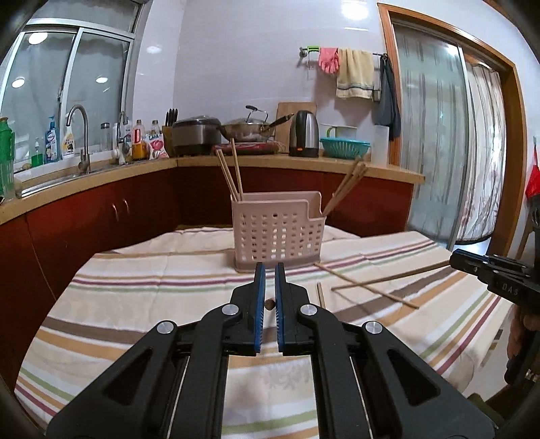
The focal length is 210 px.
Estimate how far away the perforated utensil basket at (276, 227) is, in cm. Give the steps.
Real size ≈ 17.8 cm
Opposite edges: (234, 232), (323, 228)
Size in pixels = sqrt((323 - 234)^2 + (232 - 228)^2) = 89 px
Distance = focal length * real size / size in pixels = 210 * 17.8 / 89 = 42.0 cm
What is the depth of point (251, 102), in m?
1.300
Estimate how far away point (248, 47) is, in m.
1.155
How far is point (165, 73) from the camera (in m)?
1.282
